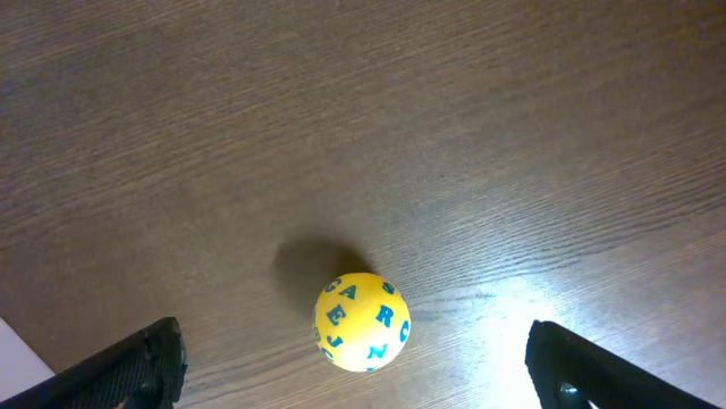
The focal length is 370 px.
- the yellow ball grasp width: 63 millimeters
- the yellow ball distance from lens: 227 millimeters
